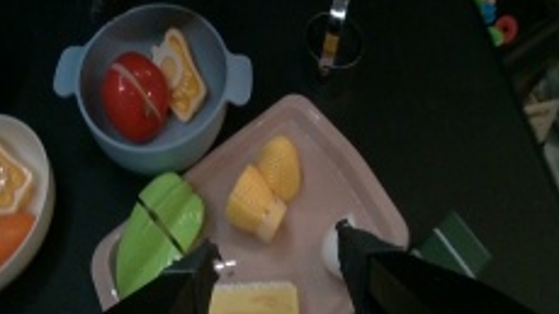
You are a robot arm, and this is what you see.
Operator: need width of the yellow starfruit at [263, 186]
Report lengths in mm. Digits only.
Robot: 43
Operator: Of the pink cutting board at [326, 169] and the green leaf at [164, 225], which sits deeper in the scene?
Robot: pink cutting board
